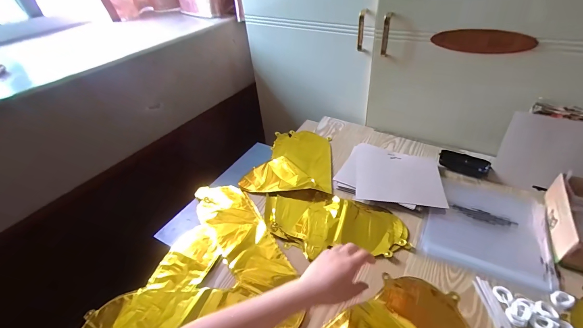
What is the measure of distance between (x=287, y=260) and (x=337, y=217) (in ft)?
0.463

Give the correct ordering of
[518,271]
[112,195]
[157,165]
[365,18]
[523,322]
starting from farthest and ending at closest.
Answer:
[157,165]
[112,195]
[365,18]
[518,271]
[523,322]

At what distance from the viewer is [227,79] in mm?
1192

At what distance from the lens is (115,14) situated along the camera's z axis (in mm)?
1367

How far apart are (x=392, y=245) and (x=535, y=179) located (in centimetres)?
38.1

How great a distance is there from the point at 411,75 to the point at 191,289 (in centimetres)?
71.0

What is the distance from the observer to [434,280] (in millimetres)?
499

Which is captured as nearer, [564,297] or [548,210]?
[564,297]

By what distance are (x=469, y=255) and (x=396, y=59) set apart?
0.491 m

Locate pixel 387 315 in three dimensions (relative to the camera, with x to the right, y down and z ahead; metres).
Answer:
(0.152, 0.241, 0.450)

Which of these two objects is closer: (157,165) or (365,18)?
(365,18)

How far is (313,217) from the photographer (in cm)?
61.9

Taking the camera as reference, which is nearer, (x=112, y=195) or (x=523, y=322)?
(x=523, y=322)

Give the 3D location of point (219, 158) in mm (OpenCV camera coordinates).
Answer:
(-345, -24, 1350)

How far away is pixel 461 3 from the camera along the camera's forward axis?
2.112 ft

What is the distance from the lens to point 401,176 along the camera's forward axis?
680mm

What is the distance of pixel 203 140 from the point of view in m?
1.210

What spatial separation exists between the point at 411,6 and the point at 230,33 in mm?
692

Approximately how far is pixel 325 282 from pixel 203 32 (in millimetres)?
937

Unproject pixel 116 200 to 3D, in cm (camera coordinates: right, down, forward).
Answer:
(-58.5, 12.1, 94.8)

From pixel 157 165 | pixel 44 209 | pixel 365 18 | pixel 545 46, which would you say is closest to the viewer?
pixel 545 46

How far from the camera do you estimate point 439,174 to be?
2.234ft

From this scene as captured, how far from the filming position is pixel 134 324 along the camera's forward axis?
1.565ft
